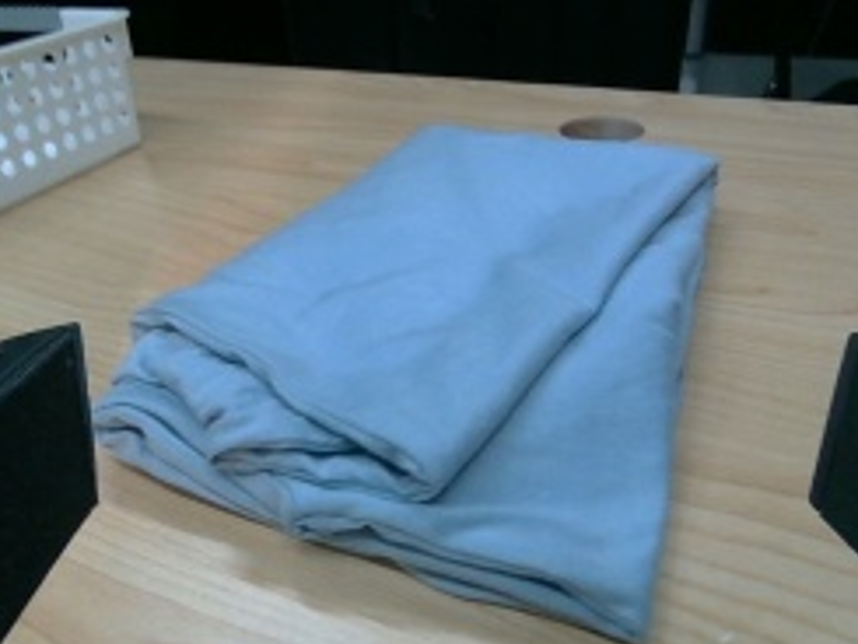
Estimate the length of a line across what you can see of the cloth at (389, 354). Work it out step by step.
Real size: about 17.1 cm
Opposite edges: (138, 317), (682, 399)
Size in the image = sqrt((682 - 138)^2 + (399 - 317)^2) = 550 px
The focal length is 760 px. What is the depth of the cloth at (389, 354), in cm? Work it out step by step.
Distance = focal length * real size / size in the image = 760 * 17.1 / 550 = 23.6 cm
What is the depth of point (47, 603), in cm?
19.2
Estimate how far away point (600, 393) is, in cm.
21.2
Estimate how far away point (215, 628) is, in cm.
18.3
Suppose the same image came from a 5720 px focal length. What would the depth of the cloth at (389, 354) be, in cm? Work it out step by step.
Distance = focal length * real size / size in the image = 5720 * 17.1 / 550 = 177.8 cm
